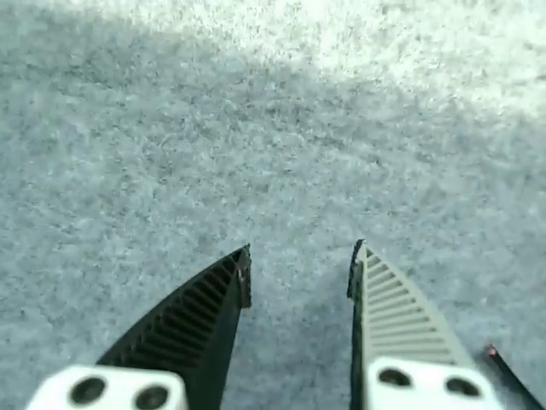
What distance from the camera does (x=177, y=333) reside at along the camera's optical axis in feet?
0.301

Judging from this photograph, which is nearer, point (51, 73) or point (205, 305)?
point (205, 305)

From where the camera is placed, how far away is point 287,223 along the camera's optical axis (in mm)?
141

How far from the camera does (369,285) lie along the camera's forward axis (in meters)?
0.106

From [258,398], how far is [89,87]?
0.132 meters

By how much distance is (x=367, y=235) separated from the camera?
14.1cm

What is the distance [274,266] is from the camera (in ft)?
0.471

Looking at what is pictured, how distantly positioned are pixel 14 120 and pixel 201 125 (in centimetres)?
6.6

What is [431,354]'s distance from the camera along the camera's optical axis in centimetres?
8.2

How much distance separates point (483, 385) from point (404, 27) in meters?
0.108

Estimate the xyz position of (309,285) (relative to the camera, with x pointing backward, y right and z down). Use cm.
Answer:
(-14.5, 1.4, 3.0)

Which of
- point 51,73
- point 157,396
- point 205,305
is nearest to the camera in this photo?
point 157,396

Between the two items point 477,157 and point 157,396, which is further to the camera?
point 477,157

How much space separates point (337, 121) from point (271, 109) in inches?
0.91

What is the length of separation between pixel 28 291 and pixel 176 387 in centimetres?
10.7

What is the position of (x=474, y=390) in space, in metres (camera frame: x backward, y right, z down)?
(-0.072, 0.037, 0.034)

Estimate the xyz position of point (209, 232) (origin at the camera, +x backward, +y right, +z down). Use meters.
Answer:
(-0.142, -0.023, 0.010)

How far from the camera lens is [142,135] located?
0.446 ft

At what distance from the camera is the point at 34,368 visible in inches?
6.03

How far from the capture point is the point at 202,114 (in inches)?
5.29

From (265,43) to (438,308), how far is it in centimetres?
11.4

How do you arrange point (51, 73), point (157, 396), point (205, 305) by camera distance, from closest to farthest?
point (157, 396) < point (205, 305) < point (51, 73)

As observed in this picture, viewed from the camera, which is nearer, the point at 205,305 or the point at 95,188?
the point at 205,305
